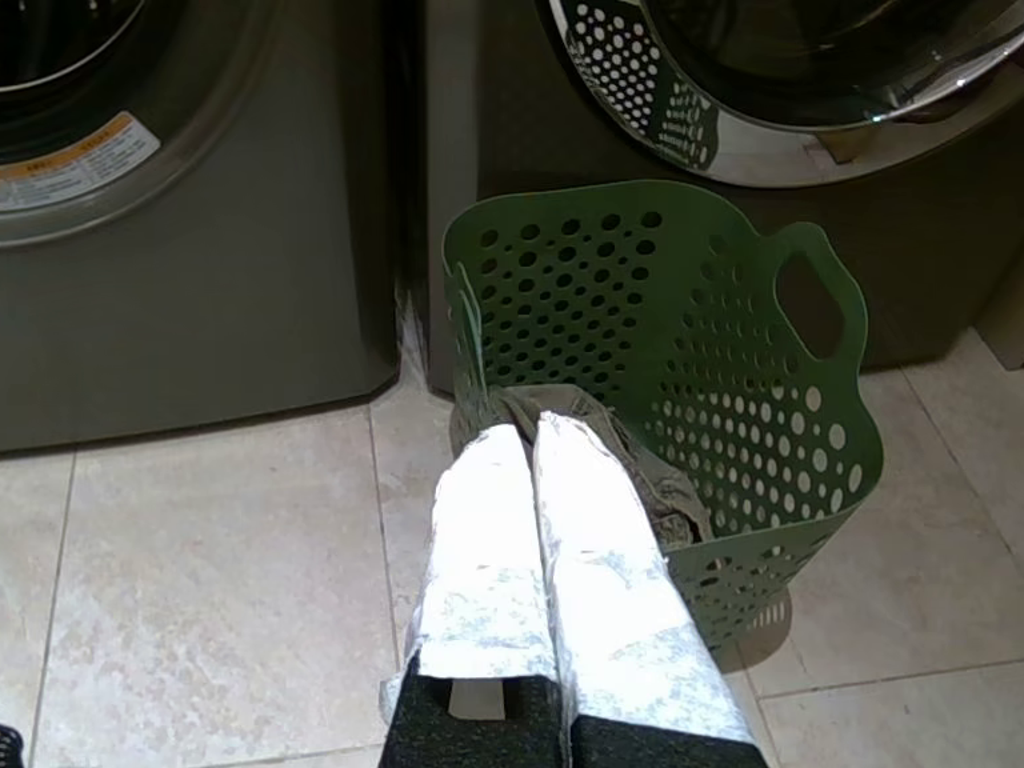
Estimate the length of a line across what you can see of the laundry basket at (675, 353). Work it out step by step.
Actual span ~ 40.1 cm
Opposite edges: (509, 196), (847, 515)
Span in the image = sqrt((847 - 509)**2 + (515 - 196)**2) = 465 px
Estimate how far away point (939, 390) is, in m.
1.11
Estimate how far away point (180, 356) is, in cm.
92.1
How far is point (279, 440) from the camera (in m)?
1.02
